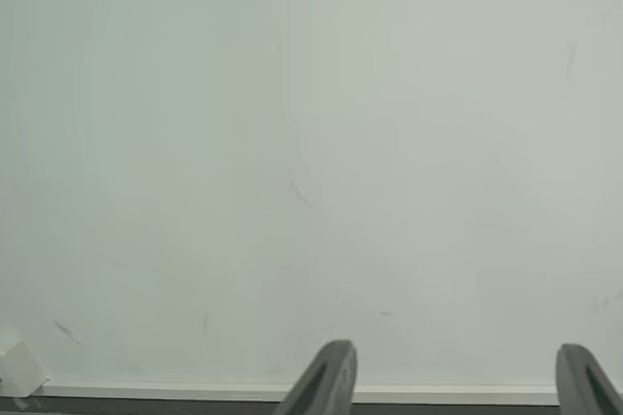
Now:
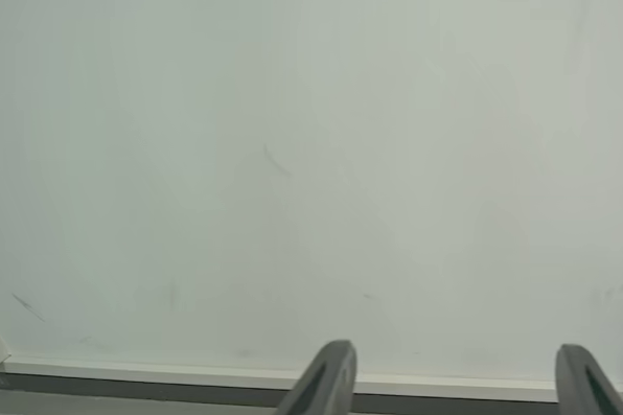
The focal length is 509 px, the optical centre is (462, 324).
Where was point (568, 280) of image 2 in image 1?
[566, 291]
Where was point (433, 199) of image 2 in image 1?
[442, 222]
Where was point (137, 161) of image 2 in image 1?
[175, 197]
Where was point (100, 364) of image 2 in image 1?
[134, 384]
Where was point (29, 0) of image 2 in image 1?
[80, 58]
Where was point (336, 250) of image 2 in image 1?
[355, 271]
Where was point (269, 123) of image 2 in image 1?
[294, 160]
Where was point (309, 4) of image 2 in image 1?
[331, 57]
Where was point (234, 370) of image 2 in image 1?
[260, 386]
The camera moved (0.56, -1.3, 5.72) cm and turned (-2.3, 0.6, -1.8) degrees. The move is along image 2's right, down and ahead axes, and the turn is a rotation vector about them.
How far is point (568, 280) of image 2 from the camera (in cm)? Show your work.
Same point in image 1: (566, 291)
Lens distortion: small
Without the rotation = (566, 291) rotated by (2.3, -0.6, 1.8) degrees = (562, 274)
Shift in x = 562 - 568 = -6 px, too small to triangulate
Estimated depth ≈ 57.3 cm
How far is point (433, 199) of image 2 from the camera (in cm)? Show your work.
Same point in image 1: (442, 222)
Lens distortion: small
Without the rotation = (442, 222) rotated by (2.3, -0.6, 1.8) degrees = (440, 200)
Shift in x = 440 - 433 = 7 px, too small to triangulate
Estimated depth ≈ 54.3 cm
